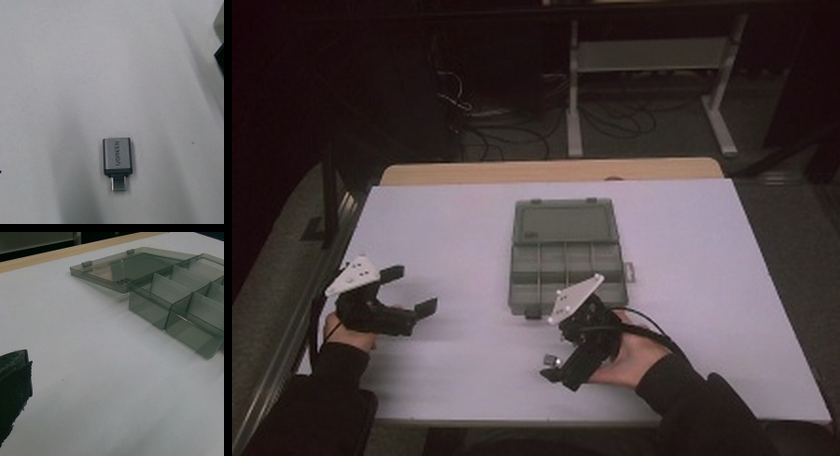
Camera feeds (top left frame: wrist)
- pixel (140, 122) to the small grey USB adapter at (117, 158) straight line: 0.027 m
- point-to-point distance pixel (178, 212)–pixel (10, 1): 0.172 m
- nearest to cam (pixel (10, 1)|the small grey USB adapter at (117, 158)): The small grey USB adapter at (117, 158)
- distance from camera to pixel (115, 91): 0.157 m
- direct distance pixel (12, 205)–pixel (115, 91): 0.082 m
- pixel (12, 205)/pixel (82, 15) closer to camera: Pixel (12, 205)
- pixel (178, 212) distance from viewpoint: 0.133 m
